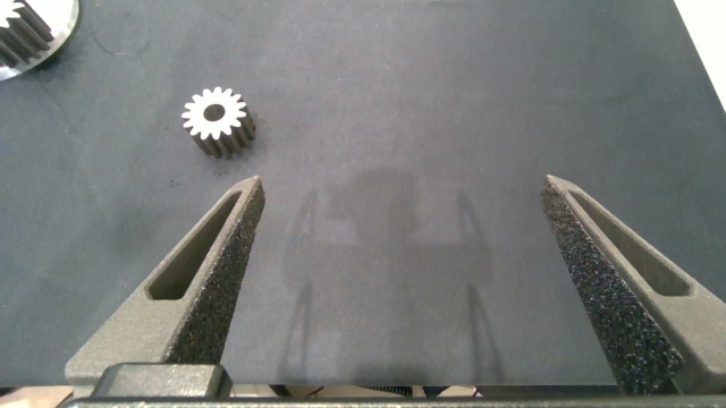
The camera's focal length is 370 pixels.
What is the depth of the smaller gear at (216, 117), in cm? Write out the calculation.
Physical span ~ 4.5 cm
Endpoints: (201, 95), (241, 152)
Span in the image = sqrt((241 - 201)**2 + (152 - 95)**2) = 70 px
Distance from the camera = focal length * physical span / span in the image = 370 * 4.5 / 70 = 23.8 cm
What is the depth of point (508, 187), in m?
0.252
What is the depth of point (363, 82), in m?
0.284
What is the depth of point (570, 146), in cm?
26.7
